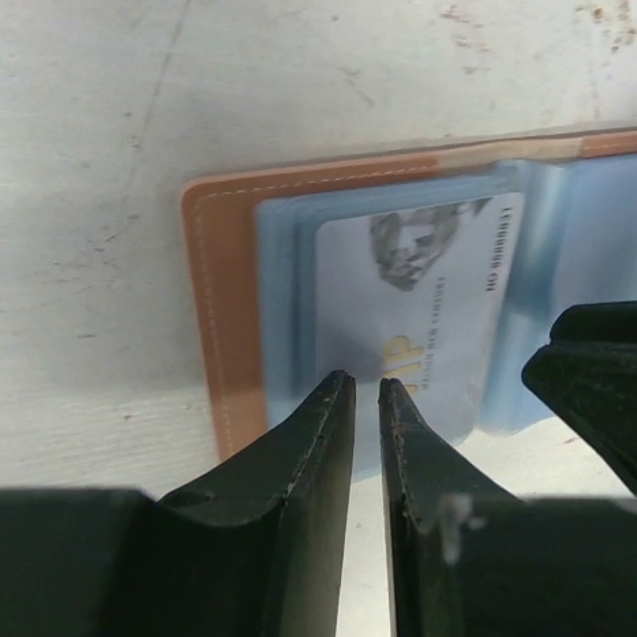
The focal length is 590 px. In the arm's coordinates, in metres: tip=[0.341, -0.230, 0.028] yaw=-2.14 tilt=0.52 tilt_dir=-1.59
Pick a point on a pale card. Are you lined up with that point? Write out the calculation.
Pale card: at (412, 300)
Spot straight below the gripper: (355, 373)
Error right in the image ≈ 0.016 m
Error up in the image ≈ 0.018 m
Image right, in the arm's axes = (cos(yaw), sin(yaw)) = (cos(-2.14), sin(-2.14)) = (-0.539, -0.842)
Image up, in the arm's axes = (-sin(yaw), cos(yaw)) = (0.842, -0.539)
Move = error right × image right + error up × image up = 0.016 × (-0.539, -0.842) + 0.018 × (0.842, -0.539) = (0.007, -0.023) m
Goal = tip + move = (0.341, -0.230) + (0.007, -0.023) = (0.348, -0.253) m
Length of the move = √(0.007² + (-0.023)²) = 0.024 m
Lined up (within 0.02 m)? 0.024 ≥ 0.02, so no
